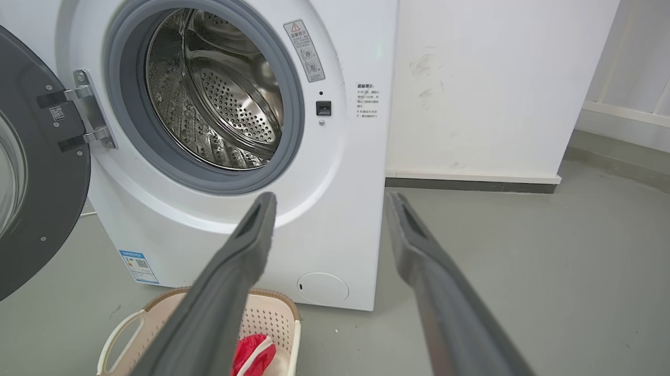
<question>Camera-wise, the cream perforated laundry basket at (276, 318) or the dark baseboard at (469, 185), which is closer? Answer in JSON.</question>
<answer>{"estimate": "cream perforated laundry basket"}</answer>
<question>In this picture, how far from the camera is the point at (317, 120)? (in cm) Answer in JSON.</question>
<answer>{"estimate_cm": 43.7}</answer>
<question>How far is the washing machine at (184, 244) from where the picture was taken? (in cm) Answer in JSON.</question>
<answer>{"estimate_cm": 59.9}</answer>
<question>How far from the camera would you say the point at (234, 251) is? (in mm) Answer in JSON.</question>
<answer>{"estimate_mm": 82}</answer>
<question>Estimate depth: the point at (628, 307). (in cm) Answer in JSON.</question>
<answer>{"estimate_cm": 66.5}</answer>
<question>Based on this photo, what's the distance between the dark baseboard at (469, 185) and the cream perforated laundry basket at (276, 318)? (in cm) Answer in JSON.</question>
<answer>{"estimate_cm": 86.8}</answer>
